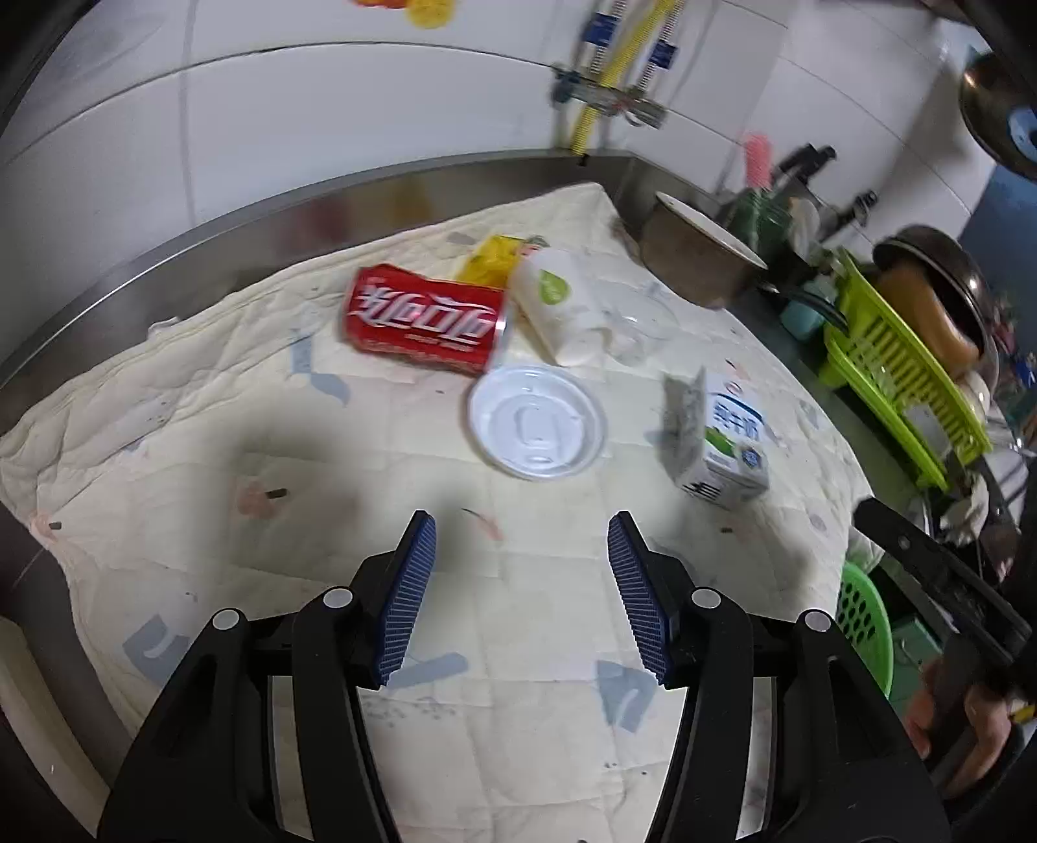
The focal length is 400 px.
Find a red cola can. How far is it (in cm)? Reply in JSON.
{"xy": [397, 311], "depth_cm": 24.0}
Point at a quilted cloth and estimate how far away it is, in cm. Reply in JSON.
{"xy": [243, 454], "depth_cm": 20.3}
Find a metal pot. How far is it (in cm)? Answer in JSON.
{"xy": [686, 249], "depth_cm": 43.7}
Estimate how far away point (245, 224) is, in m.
0.177
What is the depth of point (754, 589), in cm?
24.3
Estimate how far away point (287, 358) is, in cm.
25.0
